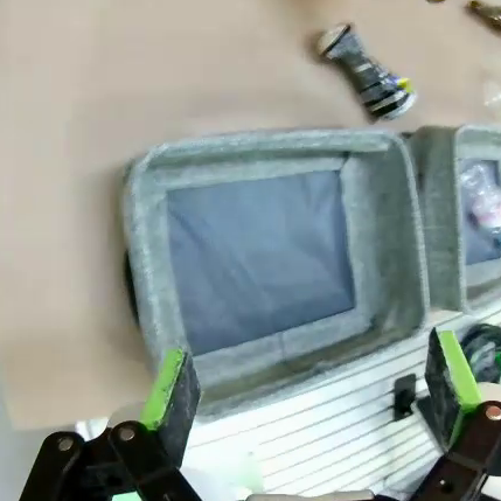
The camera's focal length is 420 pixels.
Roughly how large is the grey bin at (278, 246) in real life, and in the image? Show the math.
True span: about 22.5 cm
Edge pixels: (259, 132), (296, 391)
Span in pixels = sqrt((296 - 259)^2 + (391 - 132)^2) = 262 px
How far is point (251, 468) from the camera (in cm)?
56.5
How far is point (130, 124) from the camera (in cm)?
38.9
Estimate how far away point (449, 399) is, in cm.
10.6
